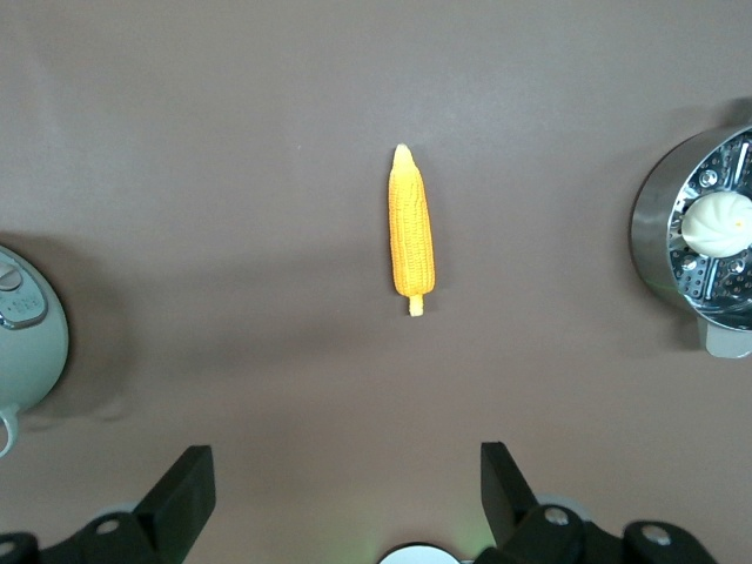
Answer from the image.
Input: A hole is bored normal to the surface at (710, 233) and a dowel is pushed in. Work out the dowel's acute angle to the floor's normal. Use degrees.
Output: 23°.
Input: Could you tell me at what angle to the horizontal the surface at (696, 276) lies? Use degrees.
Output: 1°.
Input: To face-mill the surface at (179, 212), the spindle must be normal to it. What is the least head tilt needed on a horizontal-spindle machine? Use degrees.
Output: 90°.
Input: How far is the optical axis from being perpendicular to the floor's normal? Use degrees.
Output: 78°.
